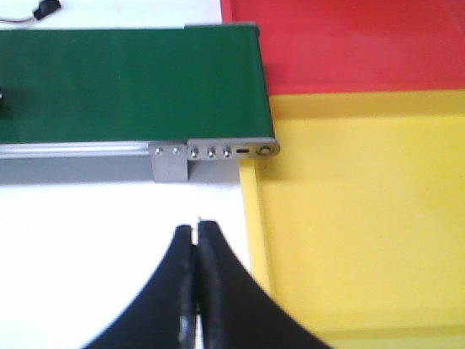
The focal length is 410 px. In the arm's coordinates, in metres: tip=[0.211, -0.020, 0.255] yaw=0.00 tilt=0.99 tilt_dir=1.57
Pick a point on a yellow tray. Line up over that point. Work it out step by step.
Yellow tray: at (356, 213)
Spot straight below the gripper: below the picture
Error right in the picture ≈ 0.142 m
Error up in the picture ≈ 0.131 m
Picture right, in the arm's axes = (cos(yaw), sin(yaw)) = (cos(0.00), sin(0.00)) = (1.000, 0.000)
Picture up, in the arm's axes = (-sin(yaw), cos(yaw)) = (0.000, 1.000)
Move = error right × picture right + error up × picture up = 0.142 × (1.000, 0.000) + 0.131 × (0.000, 1.000) = (0.142, 0.131) m
Target = tip + move = (0.211, -0.020) + (0.142, 0.131) = (0.353, 0.111) m
Distance to move = √(0.142² + 0.131²) = 0.193 m
Lined up before the move (within 0.02 m)? 0.193 ≥ 0.02, so no
